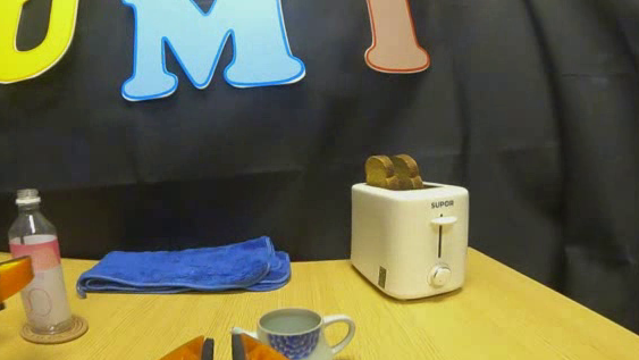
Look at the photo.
[request] Which one is closer to the lens, the white teapot at (x=303, y=335) or pixel (x=451, y=67), in this image?
[reply] Out of the white teapot at (x=303, y=335) and pixel (x=451, y=67), closest to the camera is the white teapot at (x=303, y=335).
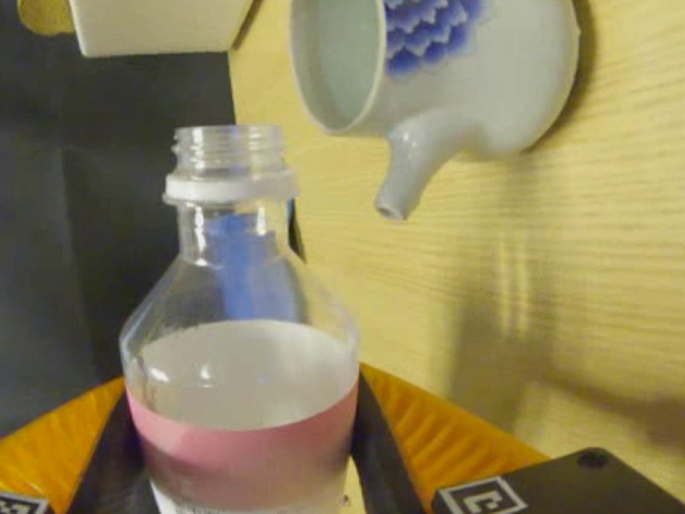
[request] Which one is closer to the lens, pixel (x=292, y=343) or pixel (x=161, y=121), in this image?
[reply] Out of pixel (x=292, y=343) and pixel (x=161, y=121), closest to the camera is pixel (x=292, y=343).
